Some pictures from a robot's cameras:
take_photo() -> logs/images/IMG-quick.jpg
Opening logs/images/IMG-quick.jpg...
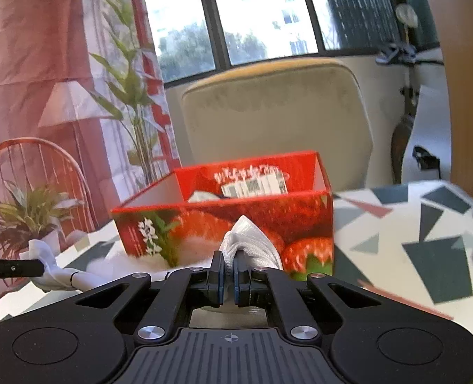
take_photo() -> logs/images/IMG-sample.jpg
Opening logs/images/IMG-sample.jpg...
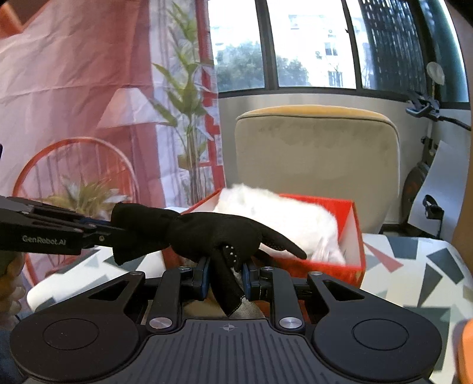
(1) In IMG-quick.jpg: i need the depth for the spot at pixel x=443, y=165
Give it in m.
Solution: 0.896 m
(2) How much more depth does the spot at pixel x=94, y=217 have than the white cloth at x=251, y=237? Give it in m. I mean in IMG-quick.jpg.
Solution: 0.558 m
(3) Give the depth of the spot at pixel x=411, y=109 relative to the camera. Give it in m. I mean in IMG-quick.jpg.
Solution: 1.201 m
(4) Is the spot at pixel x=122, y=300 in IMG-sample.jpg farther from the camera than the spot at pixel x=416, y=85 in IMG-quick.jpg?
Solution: no
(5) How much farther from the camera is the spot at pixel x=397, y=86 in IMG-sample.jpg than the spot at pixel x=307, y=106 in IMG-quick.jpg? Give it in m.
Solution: 0.696 m
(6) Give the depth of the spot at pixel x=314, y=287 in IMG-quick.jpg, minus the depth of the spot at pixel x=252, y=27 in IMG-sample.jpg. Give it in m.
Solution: -1.402 m
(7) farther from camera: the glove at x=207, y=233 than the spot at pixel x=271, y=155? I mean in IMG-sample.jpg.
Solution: no
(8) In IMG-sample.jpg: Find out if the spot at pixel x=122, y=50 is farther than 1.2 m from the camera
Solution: no
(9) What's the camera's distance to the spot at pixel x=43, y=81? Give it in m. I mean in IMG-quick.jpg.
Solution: 0.510 m
